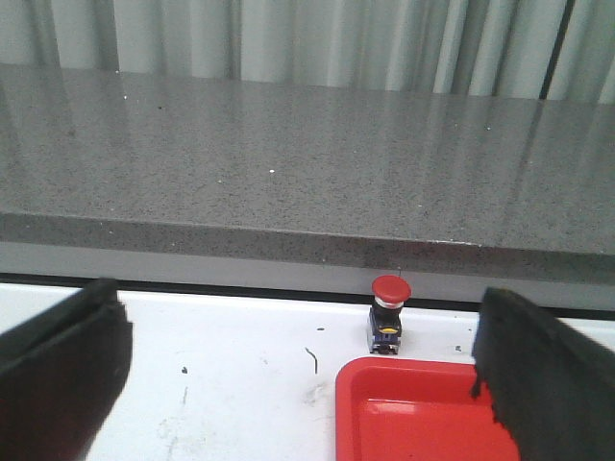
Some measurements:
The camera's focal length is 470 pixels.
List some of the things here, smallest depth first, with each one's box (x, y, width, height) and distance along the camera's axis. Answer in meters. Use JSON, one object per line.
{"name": "red plastic tray", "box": [336, 357, 183, 104], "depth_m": 0.431}
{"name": "small bottle with red cap", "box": [368, 275, 43, 79], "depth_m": 0.464}

